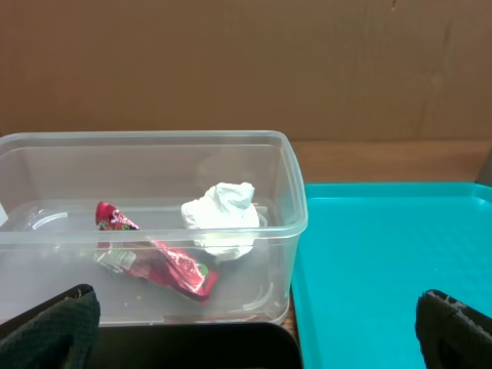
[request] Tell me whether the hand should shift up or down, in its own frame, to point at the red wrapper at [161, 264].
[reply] down
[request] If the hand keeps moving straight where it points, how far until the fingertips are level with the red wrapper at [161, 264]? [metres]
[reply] approx. 0.119m
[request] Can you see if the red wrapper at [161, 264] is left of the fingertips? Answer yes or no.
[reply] yes
